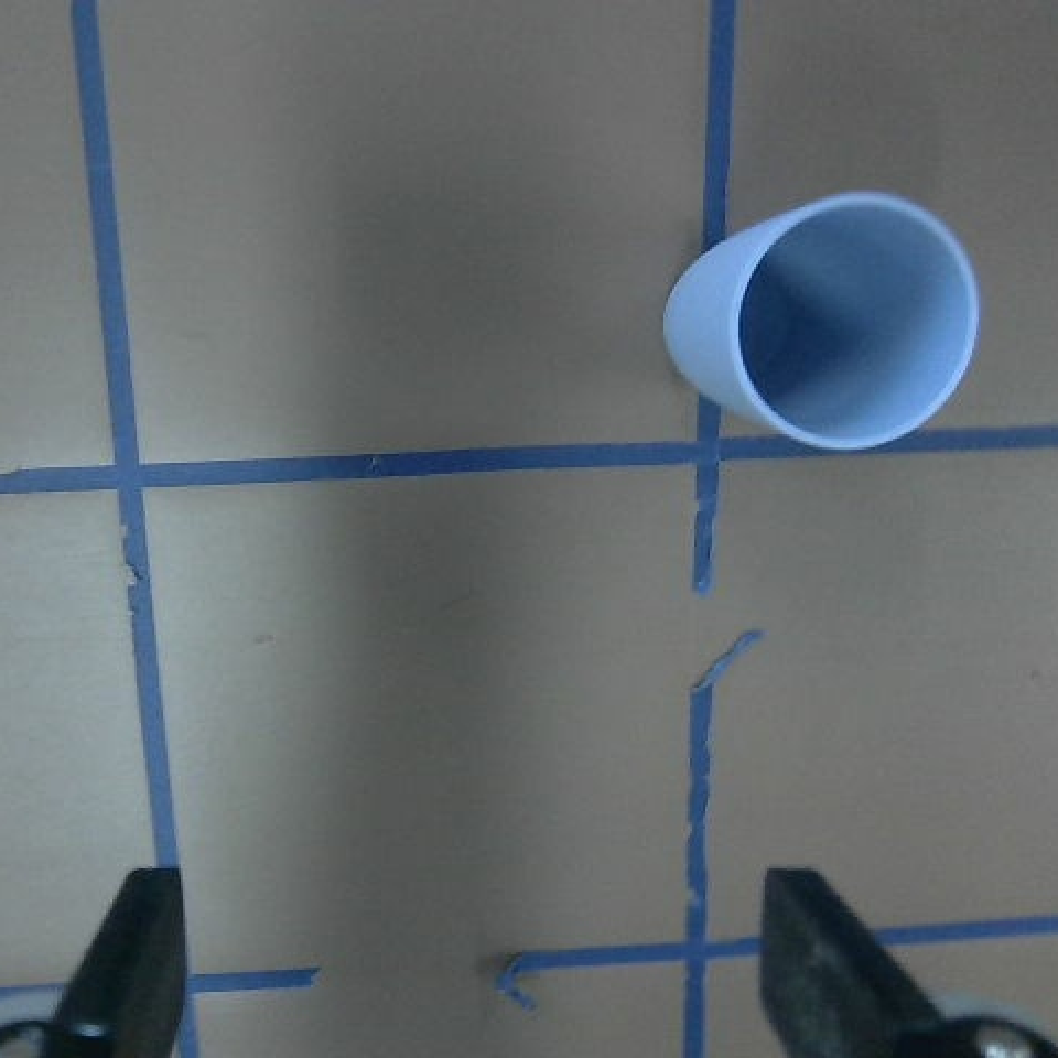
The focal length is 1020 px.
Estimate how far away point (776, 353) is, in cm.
41.9
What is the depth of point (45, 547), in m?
0.425
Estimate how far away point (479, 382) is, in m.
0.417
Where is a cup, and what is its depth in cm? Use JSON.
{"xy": [825, 325], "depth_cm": 39.0}
